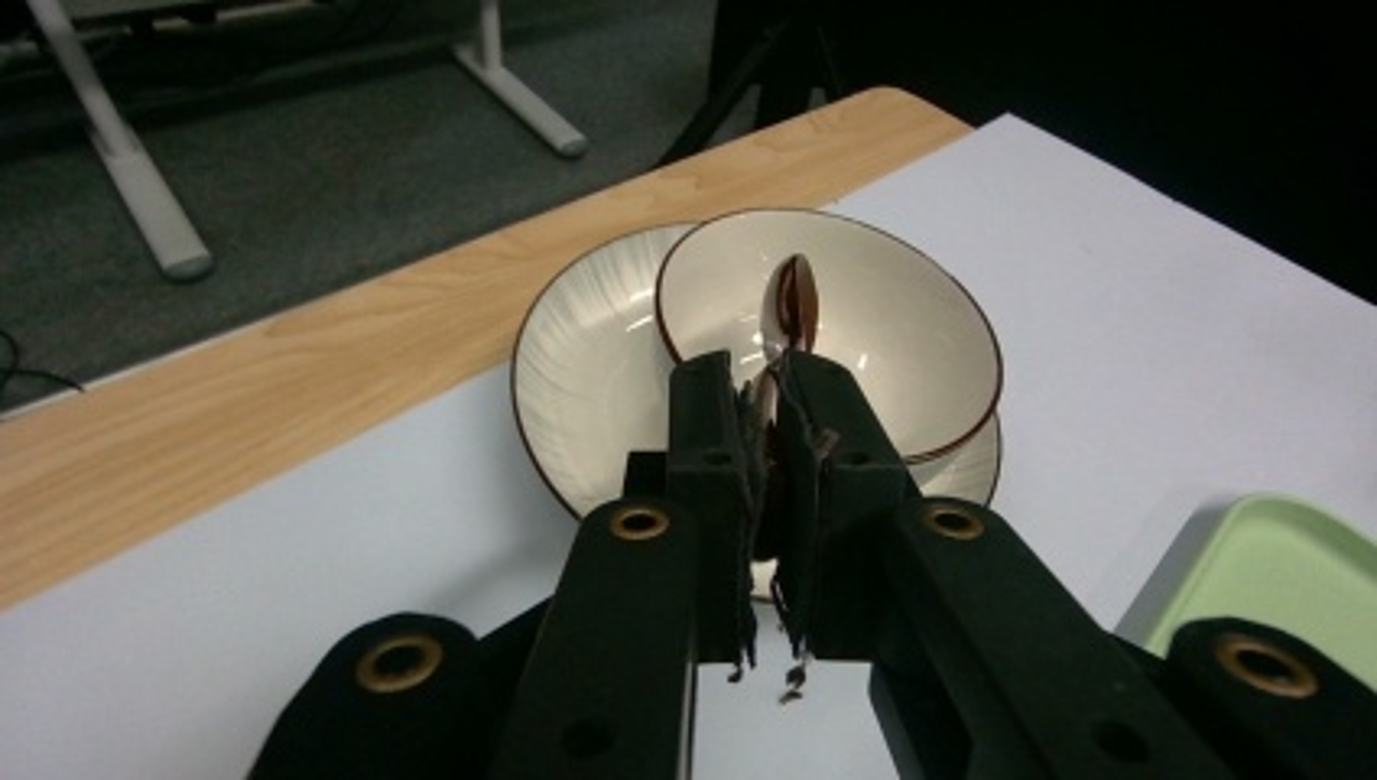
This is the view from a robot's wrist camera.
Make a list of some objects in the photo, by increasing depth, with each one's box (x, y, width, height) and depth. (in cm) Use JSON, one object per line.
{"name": "white bowl", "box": [656, 208, 348, 254], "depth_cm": 24.7}
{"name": "white bowl", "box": [750, 413, 254, 188], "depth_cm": 24.8}
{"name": "light green tray", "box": [1146, 494, 231, 195], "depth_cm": 27.4}
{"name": "white plate", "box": [510, 224, 490, 296], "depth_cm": 27.8}

